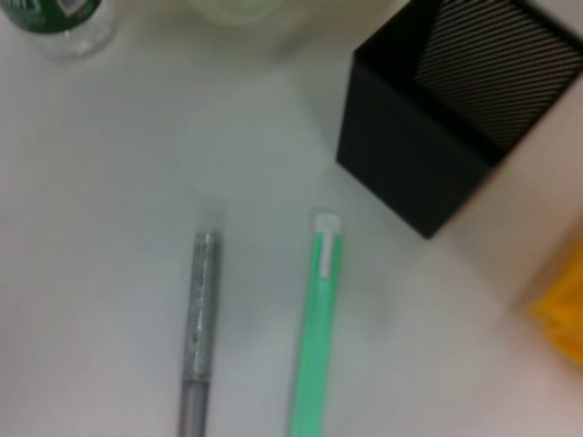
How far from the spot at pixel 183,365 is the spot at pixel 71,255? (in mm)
88 millimeters.
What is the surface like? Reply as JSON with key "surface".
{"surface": "plain, pale white-grey"}
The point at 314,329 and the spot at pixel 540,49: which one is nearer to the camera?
The spot at pixel 540,49.
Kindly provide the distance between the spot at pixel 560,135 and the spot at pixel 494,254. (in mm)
85 millimeters.
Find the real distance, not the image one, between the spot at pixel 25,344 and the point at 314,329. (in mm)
152 millimeters.
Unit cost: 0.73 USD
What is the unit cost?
0.73 USD
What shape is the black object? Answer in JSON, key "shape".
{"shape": "open-topped box"}
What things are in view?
A black open-topped holder, a slim grey pen-like item, a slim green item with a whitish tip, something yellow-orange, and parts of a clear container with a green label and another pale object.
